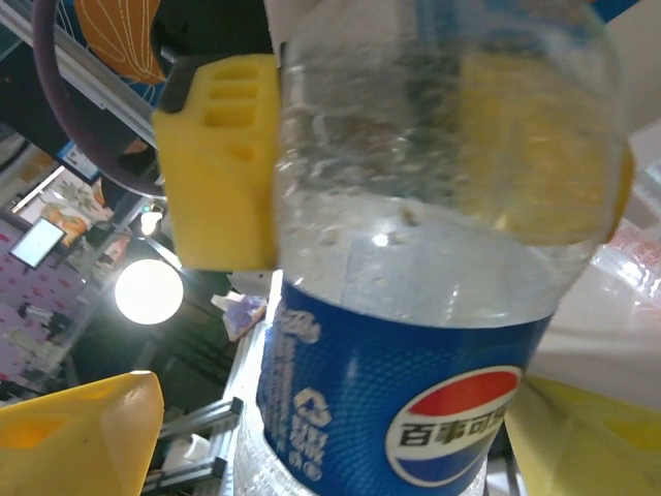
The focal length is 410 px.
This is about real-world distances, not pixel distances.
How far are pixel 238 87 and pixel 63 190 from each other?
3.44m

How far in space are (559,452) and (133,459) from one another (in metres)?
0.08

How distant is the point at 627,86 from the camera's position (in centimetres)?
54.2

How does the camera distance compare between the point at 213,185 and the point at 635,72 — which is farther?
the point at 635,72

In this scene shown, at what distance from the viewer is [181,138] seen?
74mm

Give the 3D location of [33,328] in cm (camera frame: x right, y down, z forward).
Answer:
(-203.9, 55.3, 277.7)

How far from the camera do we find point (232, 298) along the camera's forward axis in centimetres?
101.1

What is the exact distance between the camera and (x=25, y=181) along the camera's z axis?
296.4cm

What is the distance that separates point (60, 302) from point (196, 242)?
3395 millimetres

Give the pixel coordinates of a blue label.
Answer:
(413, 404)

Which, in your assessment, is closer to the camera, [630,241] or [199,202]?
[199,202]

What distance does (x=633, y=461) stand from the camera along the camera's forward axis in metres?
0.06

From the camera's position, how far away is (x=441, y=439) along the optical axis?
6.8 cm

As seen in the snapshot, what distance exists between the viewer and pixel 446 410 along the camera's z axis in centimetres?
6.6

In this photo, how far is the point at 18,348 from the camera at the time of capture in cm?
271.7

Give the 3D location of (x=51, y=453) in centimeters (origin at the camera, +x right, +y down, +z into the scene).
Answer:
(-4.1, 3.1, 6.0)

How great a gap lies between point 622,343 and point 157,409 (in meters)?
0.44

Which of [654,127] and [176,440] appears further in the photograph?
[176,440]
